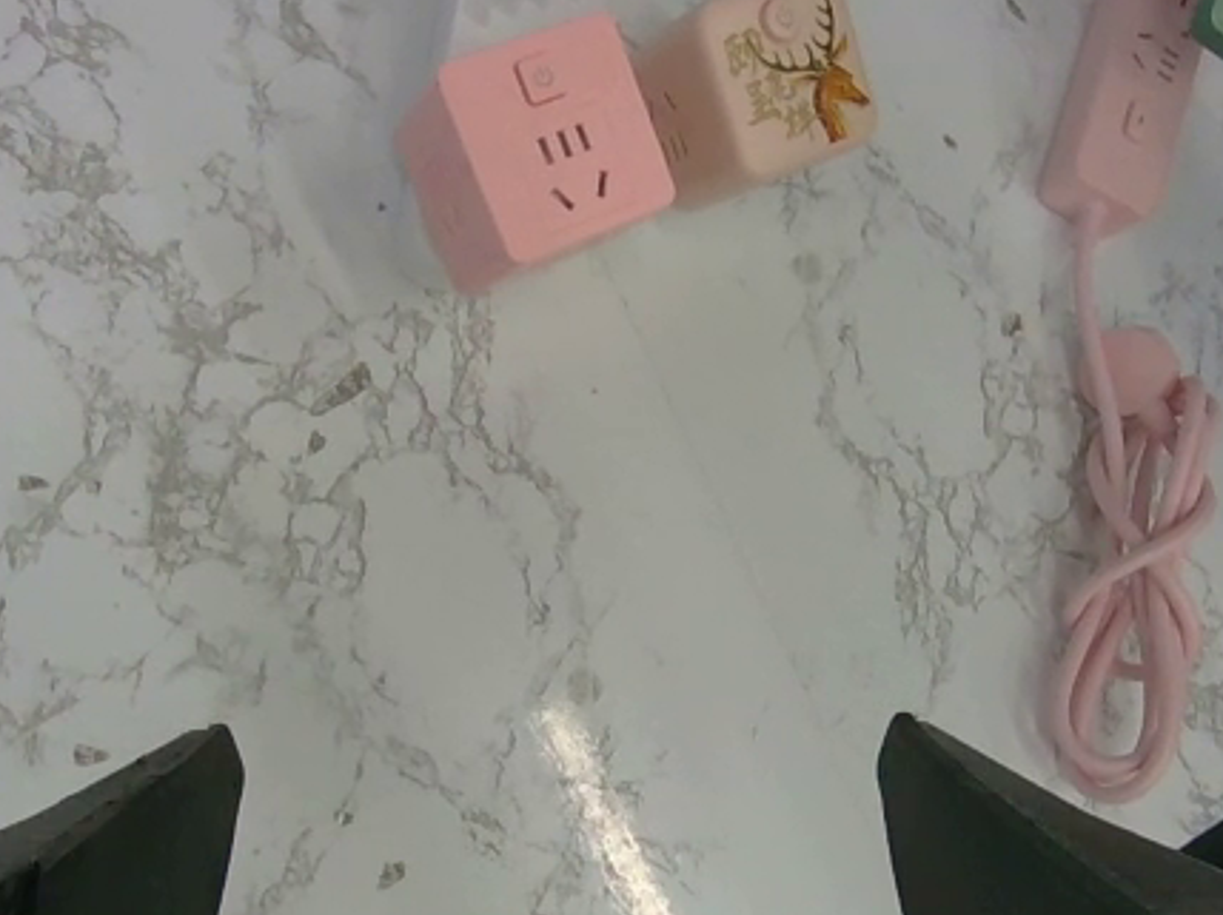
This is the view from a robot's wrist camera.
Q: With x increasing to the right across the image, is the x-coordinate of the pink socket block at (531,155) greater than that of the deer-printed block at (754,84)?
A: No.
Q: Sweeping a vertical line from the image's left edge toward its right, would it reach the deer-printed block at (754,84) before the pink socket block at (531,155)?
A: No.
